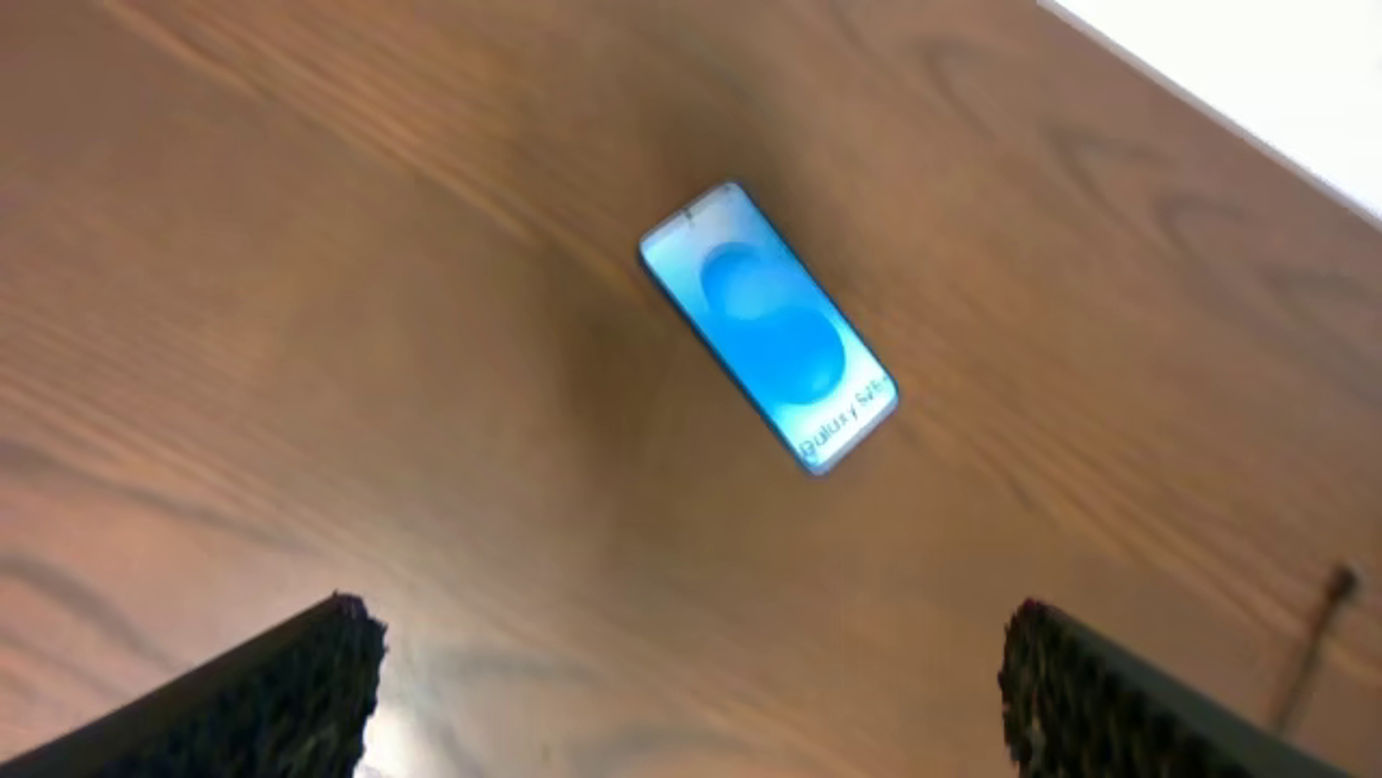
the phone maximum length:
16 centimeters
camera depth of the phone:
39 centimeters
